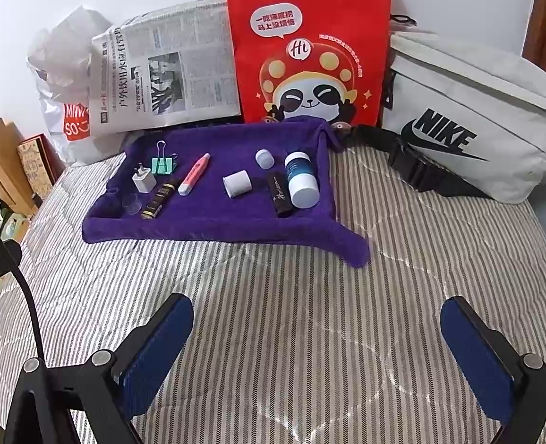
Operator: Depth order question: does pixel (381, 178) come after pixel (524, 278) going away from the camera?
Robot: yes
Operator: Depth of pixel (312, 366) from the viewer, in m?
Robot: 0.243 metres
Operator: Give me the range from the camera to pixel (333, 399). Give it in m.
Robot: 0.219 metres
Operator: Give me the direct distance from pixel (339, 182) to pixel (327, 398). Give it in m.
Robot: 0.280 metres
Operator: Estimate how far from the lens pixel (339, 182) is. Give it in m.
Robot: 0.395 metres
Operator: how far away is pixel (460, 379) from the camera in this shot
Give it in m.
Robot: 0.203 metres
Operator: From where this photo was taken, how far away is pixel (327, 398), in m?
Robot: 0.220 metres
